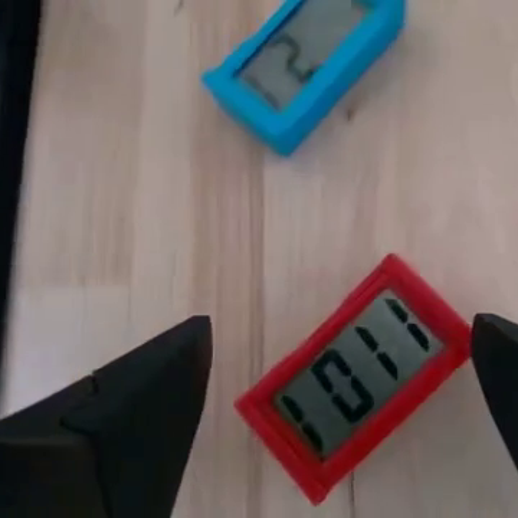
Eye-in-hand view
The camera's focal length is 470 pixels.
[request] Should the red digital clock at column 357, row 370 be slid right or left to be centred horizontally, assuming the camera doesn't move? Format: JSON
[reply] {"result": "left"}
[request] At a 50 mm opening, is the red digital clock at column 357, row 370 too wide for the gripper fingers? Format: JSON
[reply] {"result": false}
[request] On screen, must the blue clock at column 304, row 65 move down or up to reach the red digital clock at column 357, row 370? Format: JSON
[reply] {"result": "down"}
